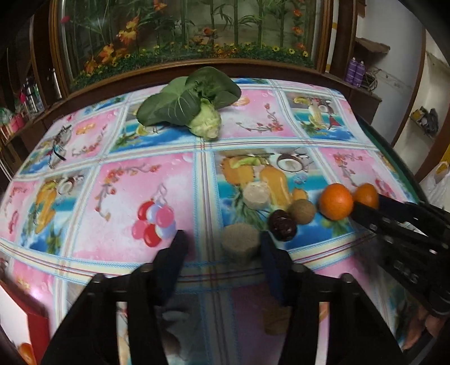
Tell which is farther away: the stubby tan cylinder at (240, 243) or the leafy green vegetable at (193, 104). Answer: The leafy green vegetable is further.
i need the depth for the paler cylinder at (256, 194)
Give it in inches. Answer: 5.2 in.
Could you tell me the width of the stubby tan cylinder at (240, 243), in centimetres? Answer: I'd say 2.5 cm.
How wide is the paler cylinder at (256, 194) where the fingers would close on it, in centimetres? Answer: Probably around 2.1 cm.
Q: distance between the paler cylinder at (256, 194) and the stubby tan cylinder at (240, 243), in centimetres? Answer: That's roughly 4.3 cm.
